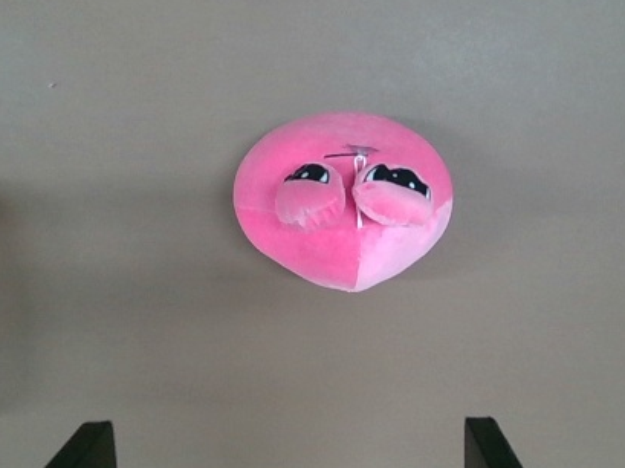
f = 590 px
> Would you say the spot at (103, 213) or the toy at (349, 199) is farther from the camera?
spot at (103, 213)
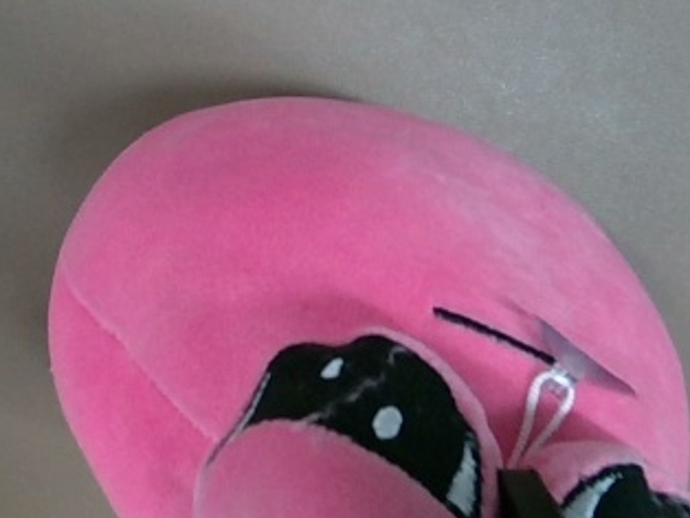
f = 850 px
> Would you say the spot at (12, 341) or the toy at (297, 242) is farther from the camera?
spot at (12, 341)
